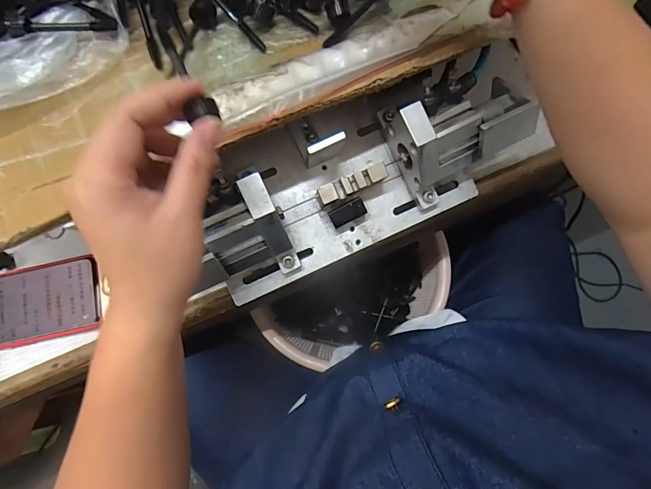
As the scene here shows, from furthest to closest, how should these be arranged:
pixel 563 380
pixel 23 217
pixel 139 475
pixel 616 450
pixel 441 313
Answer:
pixel 441 313
pixel 23 217
pixel 139 475
pixel 563 380
pixel 616 450

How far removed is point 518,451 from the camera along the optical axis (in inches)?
7.66

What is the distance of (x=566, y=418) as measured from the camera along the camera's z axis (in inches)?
7.75

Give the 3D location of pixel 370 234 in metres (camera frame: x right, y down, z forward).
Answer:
(0.046, -0.011, 0.390)

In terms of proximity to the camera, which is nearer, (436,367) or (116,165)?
(116,165)

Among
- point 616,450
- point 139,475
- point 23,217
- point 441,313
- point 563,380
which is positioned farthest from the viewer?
point 441,313

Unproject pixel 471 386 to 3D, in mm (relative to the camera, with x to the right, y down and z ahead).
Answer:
(91, 88, 233)

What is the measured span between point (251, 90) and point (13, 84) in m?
0.175

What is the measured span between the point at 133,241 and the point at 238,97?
0.460 feet

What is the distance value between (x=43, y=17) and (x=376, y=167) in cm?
30.2

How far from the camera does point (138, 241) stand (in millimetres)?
200

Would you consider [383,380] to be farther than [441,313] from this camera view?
No

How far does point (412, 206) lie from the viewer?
1.293ft

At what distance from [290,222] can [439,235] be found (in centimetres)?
29.8

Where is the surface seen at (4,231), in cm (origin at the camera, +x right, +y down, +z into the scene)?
(-23.7, -0.9, 27.8)

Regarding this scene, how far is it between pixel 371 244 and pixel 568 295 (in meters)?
0.345

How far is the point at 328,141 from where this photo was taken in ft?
1.078

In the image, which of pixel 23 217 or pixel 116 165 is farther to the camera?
pixel 23 217

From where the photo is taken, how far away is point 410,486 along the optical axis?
20.6 cm

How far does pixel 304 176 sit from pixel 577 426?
295 millimetres

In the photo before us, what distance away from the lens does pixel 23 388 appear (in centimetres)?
37.8

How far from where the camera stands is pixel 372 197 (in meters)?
0.390

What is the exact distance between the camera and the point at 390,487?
0.212 metres
